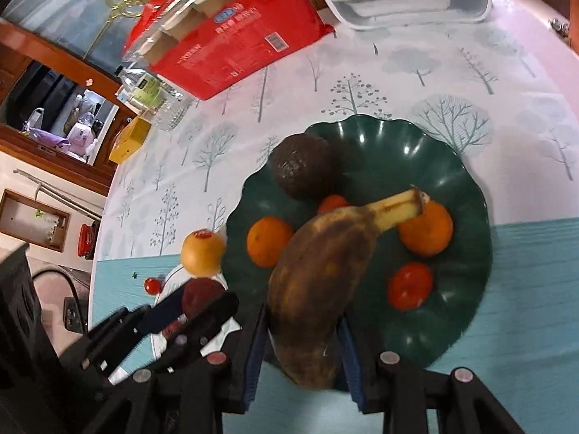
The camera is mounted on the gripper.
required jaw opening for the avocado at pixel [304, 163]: 63mm
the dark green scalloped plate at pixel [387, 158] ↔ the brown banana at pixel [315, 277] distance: 157mm
